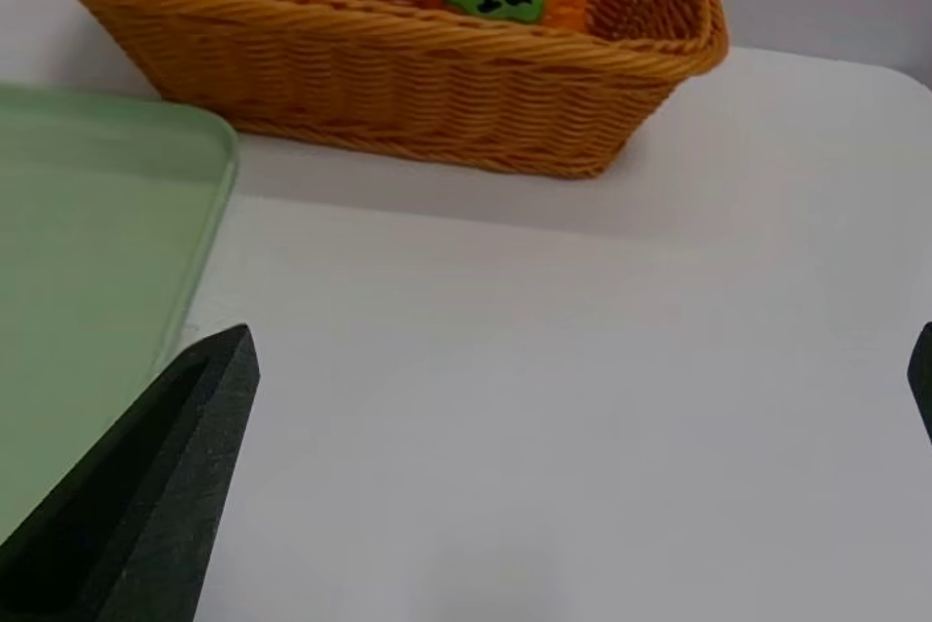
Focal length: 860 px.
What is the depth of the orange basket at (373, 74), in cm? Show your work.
True size ≈ 26.4 cm
Edge pixels: (118, 42), (727, 42)
Size in pixels = 727 − 118 = 609 px
Distance = focal length × true size ÷ size in pixels = 860 × 26.4 ÷ 609 = 37.3 cm
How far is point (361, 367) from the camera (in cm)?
33.6
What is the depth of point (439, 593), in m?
0.28
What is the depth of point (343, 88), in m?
0.39
